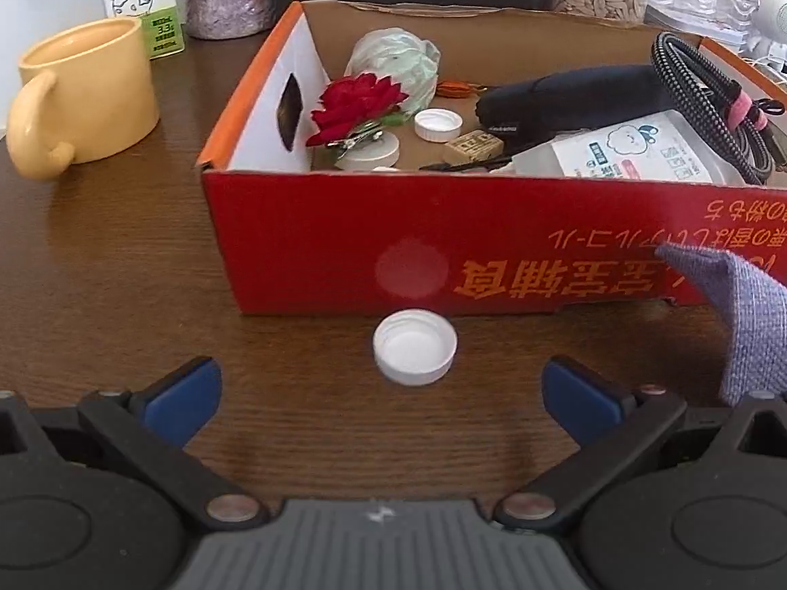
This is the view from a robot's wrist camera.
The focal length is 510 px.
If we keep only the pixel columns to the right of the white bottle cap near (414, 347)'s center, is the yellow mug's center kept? No.
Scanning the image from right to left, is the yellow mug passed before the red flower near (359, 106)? No.
